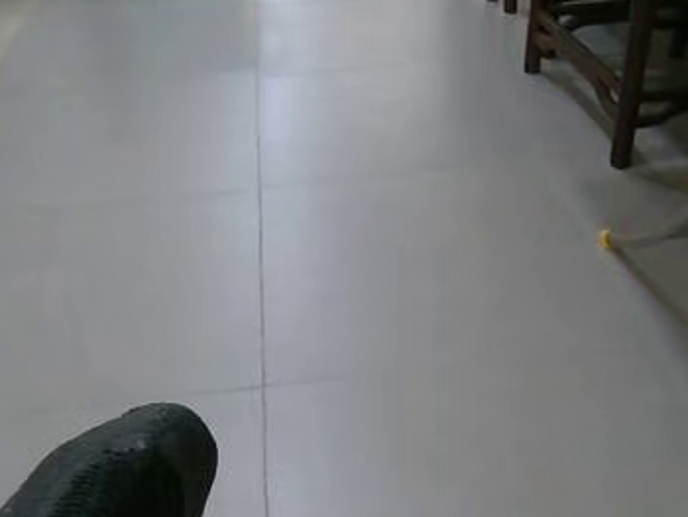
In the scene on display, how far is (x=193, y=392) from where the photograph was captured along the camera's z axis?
1183 millimetres

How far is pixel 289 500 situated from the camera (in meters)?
1.003

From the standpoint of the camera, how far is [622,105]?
1521 millimetres

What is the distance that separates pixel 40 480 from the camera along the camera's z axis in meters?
0.076

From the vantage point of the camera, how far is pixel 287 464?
1.049 meters

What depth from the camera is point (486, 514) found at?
0.952m
